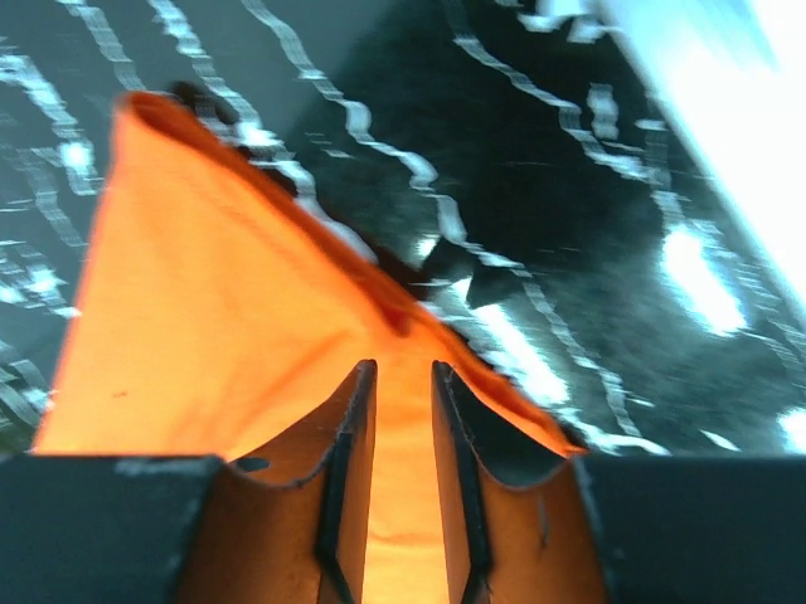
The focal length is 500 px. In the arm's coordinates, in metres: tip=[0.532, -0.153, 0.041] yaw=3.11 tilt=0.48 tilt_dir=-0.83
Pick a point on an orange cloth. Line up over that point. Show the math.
Orange cloth: pixel (228, 311)
Going straight down, the gripper lands at: (426, 331)
Offset right in the picture ≈ -0.085 m
Offset up in the picture ≈ -0.010 m (as if seen from straight overhead; perspective puts the point's pixel above the landing spot)
Picture right, in the arm's axes = (cos(yaw), sin(yaw)) = (cos(3.11), sin(3.11)) = (-1.000, 0.032)
Picture up, in the arm's axes = (-sin(yaw), cos(yaw)) = (-0.032, -1.000)
Move = offset right × picture right + offset up × picture up = -0.085 × (-1.000, 0.032) + (-0.010) × (-0.032, -1.000) = (0.085, 0.007) m
New position = tip + move = (0.532, -0.153) + (0.085, 0.007) = (0.617, -0.146) m
Distance to move = √(0.085² + 0.007²) = 0.085 m
Lined up already (within 0.02 m)? 0.085 ≥ 0.02, so no
